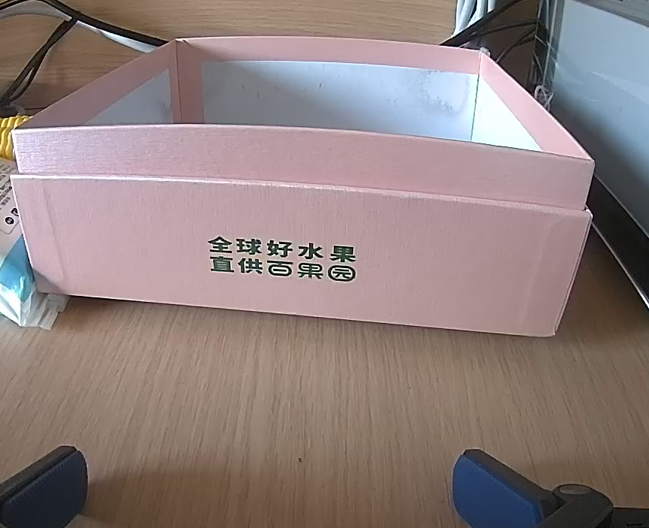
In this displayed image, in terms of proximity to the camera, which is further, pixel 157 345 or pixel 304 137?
pixel 157 345

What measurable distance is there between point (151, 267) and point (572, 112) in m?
0.256

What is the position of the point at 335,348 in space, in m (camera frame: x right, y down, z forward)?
(0.004, 0.029, 0.194)

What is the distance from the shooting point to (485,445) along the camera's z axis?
0.161 metres

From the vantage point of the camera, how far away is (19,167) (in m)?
0.176

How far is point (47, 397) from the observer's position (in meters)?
0.165

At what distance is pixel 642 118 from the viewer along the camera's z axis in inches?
9.09

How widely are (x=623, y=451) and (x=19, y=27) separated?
491mm

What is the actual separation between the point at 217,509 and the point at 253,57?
28.0cm

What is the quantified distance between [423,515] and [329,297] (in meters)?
0.084

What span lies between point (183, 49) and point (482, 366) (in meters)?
0.266

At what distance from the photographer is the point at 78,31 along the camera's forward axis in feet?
1.293

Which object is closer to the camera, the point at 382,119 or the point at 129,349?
the point at 129,349

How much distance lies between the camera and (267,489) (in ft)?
0.473

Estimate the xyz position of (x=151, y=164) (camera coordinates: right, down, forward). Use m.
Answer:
(-0.055, -0.033, 0.174)

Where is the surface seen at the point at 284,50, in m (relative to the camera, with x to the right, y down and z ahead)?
(-0.022, -0.134, 0.336)

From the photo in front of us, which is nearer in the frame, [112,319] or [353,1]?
[112,319]

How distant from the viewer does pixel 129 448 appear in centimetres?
15.2

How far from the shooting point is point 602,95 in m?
0.270

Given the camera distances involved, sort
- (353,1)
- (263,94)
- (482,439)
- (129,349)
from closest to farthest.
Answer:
(482,439) < (129,349) < (263,94) < (353,1)

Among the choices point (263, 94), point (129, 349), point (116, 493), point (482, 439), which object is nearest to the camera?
point (116, 493)

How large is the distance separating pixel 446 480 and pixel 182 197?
0.120m

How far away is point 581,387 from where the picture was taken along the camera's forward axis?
0.184m
